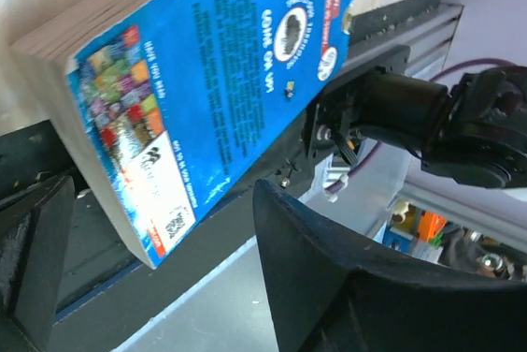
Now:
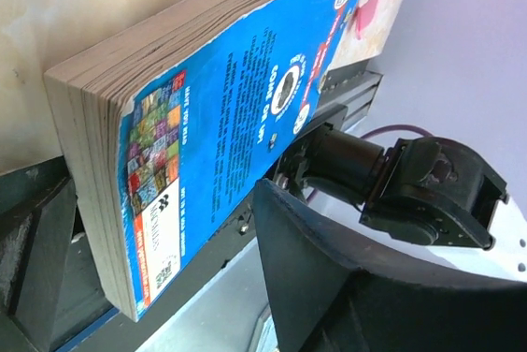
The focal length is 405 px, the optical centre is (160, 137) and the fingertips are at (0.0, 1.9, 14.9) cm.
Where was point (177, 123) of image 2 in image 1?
[145, 77]
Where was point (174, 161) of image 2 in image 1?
[155, 114]
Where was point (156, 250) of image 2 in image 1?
[158, 201]
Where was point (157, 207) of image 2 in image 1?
[146, 159]
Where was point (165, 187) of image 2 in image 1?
[152, 140]
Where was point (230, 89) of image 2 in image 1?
[207, 39]
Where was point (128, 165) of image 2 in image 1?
[96, 120]
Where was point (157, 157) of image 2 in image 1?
[131, 111]
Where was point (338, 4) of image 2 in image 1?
out of view
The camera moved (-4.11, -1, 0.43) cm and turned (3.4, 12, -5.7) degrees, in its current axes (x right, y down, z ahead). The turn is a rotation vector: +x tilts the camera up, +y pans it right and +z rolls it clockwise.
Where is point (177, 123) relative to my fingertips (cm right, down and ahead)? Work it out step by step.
Same point in image 1: (145, 77)
Lens distortion: small
Without the rotation = (145, 77) rotated by (-3.4, -12, 5.7) degrees = (64, 95)
Shift in x = 64 - 177 = -113 px
Pixels from centre = 64 - 160 = -96 px
Depth = (focal length * move right - pixels from centre * move ahead) / shift = (405 * (-4.11) - (-96) * 0.43) / (-113) = (-1664.55 - (-41.28)) / (-113) = -1623.27 / (-113) = 14.4 cm
Right of the camera = (x - centre x) * depth / focal length = (177 - 160) * 14.4 / 405 = 0.6 cm
Down from the camera = (y - centre y) * depth / focal length = (123 - 137) * 14.4 / 405 = -0.5 cm
From the fingertips = (right, down, depth) - fingertips = (0.6, -0.5, 14.4) - (0.0, 1.9, 14.9) = (0.6, -2.4, -0.5) cm
Between the fingers? no
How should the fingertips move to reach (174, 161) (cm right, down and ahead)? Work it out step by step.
Same point in image 1: (155, 114)
Lens distortion: small
Without the rotation = (155, 114) rotated by (-3.4, -12, 5.7) degrees = (70, 133)
Shift in x = 70 - 174 = -104 px
Pixels from centre = 70 - 160 = -90 px
Depth = (focal length * move right - pixels from centre * move ahead) / shift = (405 * (-4.11) - (-90) * 0.43) / (-104) = (-1664.55 - (-38.7)) / (-104) = -1625.85 / (-104) = 15.6 cm
Right of the camera = (x - centre x) * depth / focal length = (174 - 160) * 15.6 / 405 = 0.5 cm
Down from the camera = (y - centre y) * depth / focal length = (161 - 137) * 15.6 / 405 = 0.9 cm
From the fingertips = (right, down, depth) - fingertips = (0.5, 0.9, 15.6) - (0.0, 1.9, 14.9) = (0.5, -1.0, 0.7) cm
Between the fingers? maybe
